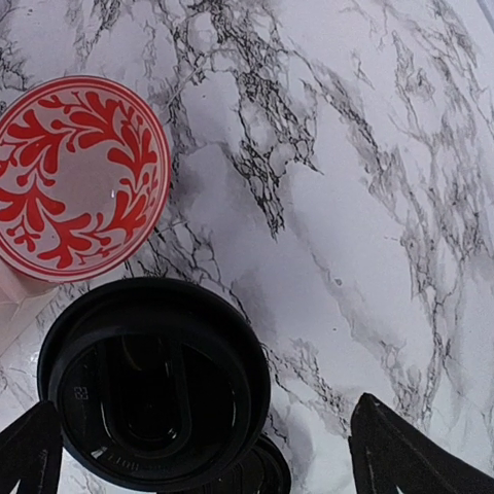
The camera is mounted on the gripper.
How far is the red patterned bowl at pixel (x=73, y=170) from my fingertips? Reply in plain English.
The separation between the fingertips and the red patterned bowl at pixel (x=73, y=170) measures 18.2 cm.
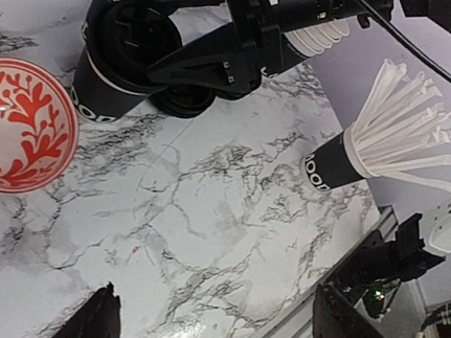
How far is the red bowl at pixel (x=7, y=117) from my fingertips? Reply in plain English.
The separation between the fingertips and the red bowl at pixel (x=7, y=117) measures 26.8 cm.
